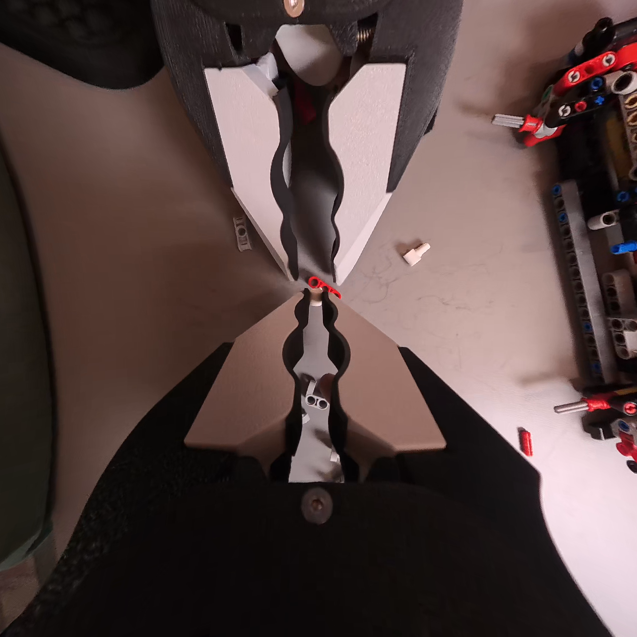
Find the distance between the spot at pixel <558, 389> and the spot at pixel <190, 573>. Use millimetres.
209
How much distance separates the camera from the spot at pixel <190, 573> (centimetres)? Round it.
4
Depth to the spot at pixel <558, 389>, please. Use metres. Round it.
0.17
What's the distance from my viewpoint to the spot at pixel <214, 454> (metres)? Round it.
0.06
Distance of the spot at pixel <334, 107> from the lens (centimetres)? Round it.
9
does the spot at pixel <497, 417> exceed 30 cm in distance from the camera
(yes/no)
No
